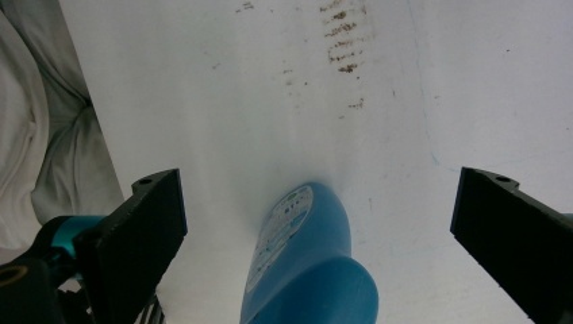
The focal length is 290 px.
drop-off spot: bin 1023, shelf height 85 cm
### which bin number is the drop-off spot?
the drop-off spot is bin 1023.

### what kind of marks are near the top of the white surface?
dark brown smudges

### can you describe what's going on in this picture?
a gripper is held over a white surface that has some stains and faint scratches on it. a blue plastic object with pale markings sits at the bottom between the two gripper fingers. there's some greyish fabric off to the left.

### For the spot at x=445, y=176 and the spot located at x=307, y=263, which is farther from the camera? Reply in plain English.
Probably the spot at x=445, y=176.

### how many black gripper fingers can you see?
two

